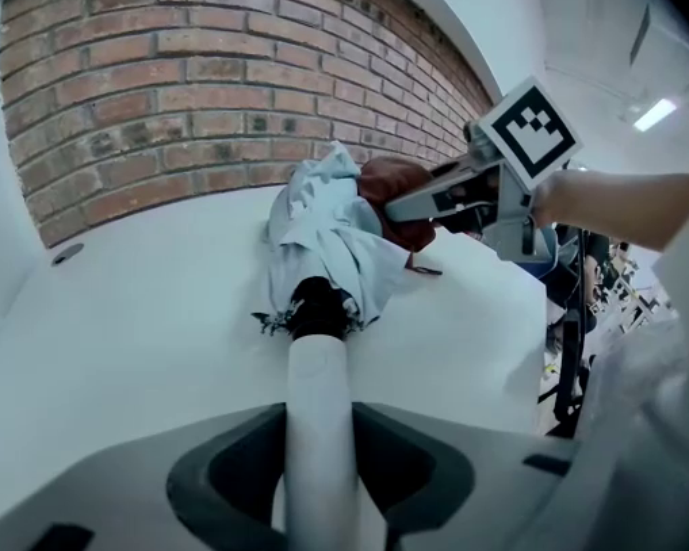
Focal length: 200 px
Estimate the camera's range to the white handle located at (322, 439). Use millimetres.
It's about 71 millimetres away.

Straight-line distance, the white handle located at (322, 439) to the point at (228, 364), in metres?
Looks like 0.088 metres.

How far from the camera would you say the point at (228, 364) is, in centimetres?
Approximately 11.9 centimetres.

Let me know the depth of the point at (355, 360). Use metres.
About 0.145 metres.

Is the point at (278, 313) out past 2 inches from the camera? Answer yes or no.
yes

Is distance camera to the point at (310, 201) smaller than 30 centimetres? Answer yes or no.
yes

